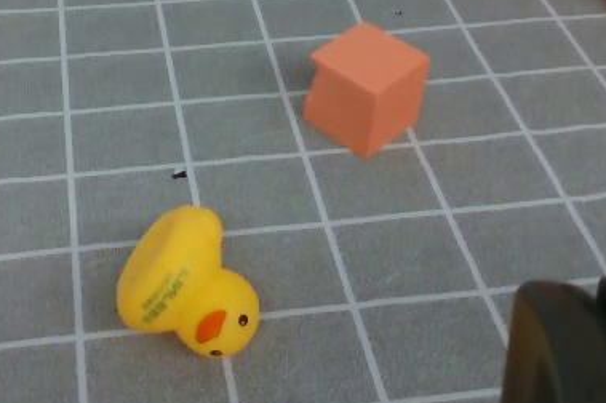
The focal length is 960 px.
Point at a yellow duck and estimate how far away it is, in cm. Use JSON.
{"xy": [175, 285], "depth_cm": 32.0}
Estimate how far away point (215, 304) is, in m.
0.326
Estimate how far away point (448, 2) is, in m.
0.522
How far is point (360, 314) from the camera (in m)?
0.359
